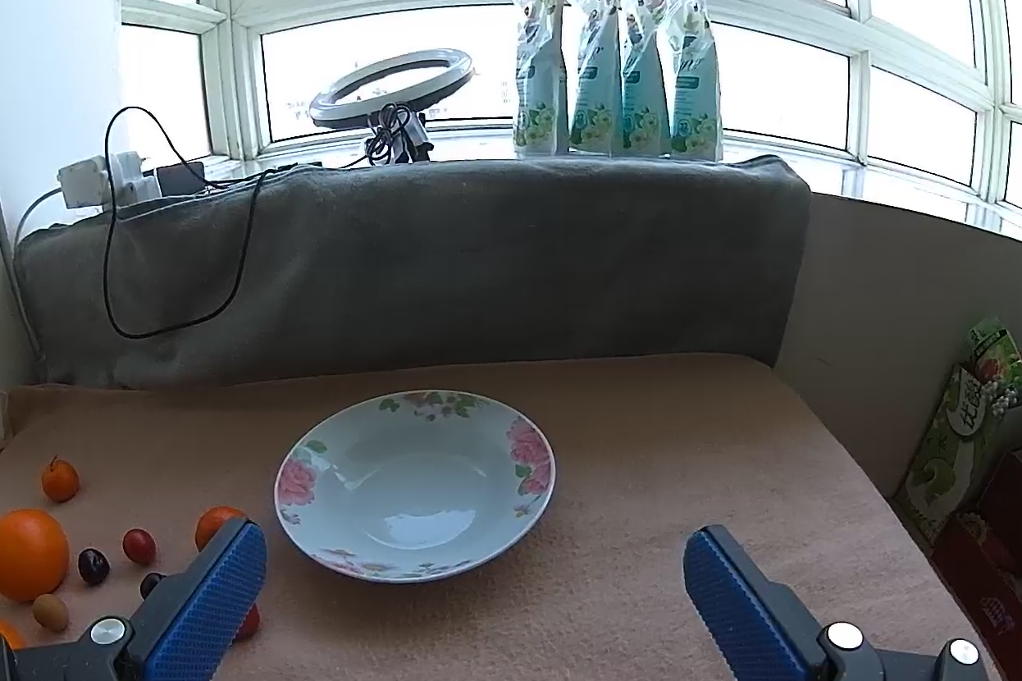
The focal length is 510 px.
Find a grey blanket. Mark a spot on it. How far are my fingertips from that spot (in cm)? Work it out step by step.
Where the fingertips would meet: pixel (475, 521), depth: about 12.9 cm
Grey blanket: pixel (436, 258), depth: about 39.3 cm
Ahead = object depth - fingertip depth = 39.3 - 12.9 = 26.4 cm
Right of the fingertips: about -2.8 cm
Down from the fingertips: about -13.4 cm
Straight-line distance = sqrt(ahead^2 + right^2 + down^2) = sqrt(26.4^2 + (-2.8)^2 + (-13.4)^2) = 29.7 cm
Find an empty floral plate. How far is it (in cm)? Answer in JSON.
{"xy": [304, 474], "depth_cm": 32.6}
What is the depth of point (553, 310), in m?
0.427
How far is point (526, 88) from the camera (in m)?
0.496
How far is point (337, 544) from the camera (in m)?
0.277
